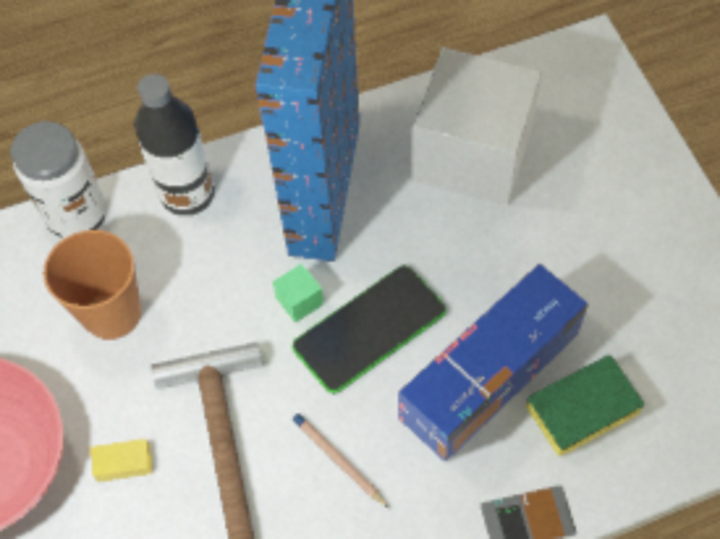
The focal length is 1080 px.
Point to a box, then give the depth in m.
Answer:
(475,126), 1.152 m

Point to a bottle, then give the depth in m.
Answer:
[174, 147], 1.121 m

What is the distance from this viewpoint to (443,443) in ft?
3.38

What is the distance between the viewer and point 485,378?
3.399 feet

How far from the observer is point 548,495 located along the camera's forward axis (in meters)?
1.05

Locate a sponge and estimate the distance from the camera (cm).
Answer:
(585,404), 107.1 cm

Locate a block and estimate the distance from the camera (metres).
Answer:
[297,294], 1.130 metres

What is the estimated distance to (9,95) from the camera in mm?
2275

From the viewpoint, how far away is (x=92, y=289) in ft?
3.83
